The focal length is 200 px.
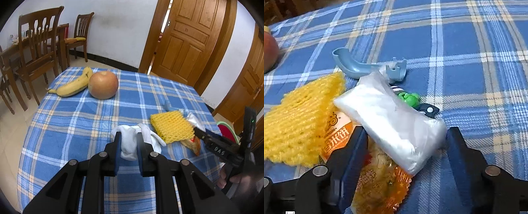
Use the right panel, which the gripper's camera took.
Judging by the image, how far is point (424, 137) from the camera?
112 mm

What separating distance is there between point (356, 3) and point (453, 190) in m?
0.30

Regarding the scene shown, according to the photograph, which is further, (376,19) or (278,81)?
(376,19)

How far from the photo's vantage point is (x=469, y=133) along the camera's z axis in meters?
0.14

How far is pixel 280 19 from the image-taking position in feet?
3.04

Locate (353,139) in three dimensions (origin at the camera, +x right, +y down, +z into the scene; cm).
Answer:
(-2.2, 1.7, 10.5)

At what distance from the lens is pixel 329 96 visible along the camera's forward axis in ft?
0.47

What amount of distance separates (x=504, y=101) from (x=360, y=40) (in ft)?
0.57

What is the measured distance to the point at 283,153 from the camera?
0.12 metres

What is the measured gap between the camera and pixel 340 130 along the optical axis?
12.8cm

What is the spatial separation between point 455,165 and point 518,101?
84mm

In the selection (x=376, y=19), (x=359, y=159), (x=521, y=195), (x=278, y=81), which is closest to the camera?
(x=521, y=195)

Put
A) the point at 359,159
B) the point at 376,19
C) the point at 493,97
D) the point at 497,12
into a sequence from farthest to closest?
the point at 376,19, the point at 497,12, the point at 493,97, the point at 359,159

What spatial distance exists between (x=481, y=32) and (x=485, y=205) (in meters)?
0.18

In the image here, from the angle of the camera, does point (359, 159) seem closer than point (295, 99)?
Yes

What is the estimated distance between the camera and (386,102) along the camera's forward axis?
12.3 cm

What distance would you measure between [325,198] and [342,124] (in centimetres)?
6.4

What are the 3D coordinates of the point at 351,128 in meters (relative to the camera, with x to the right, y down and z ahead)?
(-0.028, 0.014, 0.127)

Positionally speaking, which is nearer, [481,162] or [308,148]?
[481,162]

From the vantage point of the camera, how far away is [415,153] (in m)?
0.11

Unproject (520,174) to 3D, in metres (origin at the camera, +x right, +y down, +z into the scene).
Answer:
(0.077, 0.046, 0.109)

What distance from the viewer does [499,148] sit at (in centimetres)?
12.3

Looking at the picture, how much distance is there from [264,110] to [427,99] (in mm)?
188
